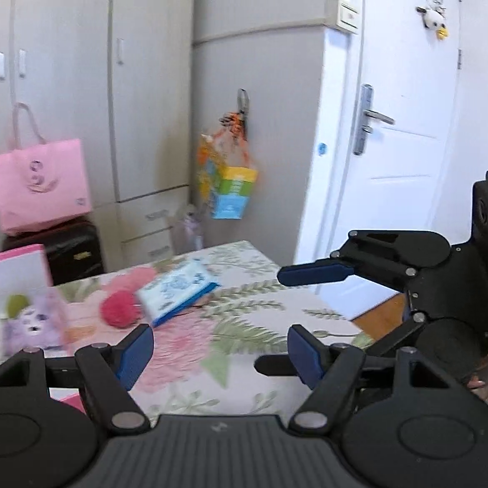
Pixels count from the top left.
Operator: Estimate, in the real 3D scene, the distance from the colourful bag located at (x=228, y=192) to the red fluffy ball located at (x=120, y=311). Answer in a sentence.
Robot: In the real scene, the colourful bag located at (x=228, y=192) and the red fluffy ball located at (x=120, y=311) are separated by 64.1 cm, point to point.
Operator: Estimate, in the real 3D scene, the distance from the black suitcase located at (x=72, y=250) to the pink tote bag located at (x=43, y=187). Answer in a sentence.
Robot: In the real scene, the black suitcase located at (x=72, y=250) and the pink tote bag located at (x=43, y=187) are separated by 22.5 cm, point to point.
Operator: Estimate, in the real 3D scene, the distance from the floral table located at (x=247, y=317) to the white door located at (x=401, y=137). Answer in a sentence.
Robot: In the real scene, the floral table located at (x=247, y=317) and the white door located at (x=401, y=137) are separated by 92.4 cm, point to point.
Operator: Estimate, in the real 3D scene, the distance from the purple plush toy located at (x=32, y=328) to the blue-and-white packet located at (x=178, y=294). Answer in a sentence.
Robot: In the real scene, the purple plush toy located at (x=32, y=328) and the blue-and-white packet located at (x=178, y=294) are separated by 22.1 cm, point to point.
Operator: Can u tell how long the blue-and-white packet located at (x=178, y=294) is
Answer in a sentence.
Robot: In real life, the blue-and-white packet located at (x=178, y=294) is about 11.6 cm long.
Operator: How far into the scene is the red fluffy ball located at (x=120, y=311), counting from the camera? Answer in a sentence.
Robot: The distance from the camera to the red fluffy ball located at (x=120, y=311) is 42.7 cm.
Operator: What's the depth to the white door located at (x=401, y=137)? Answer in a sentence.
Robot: The camera is separated from the white door located at (x=401, y=137) by 91.8 cm.
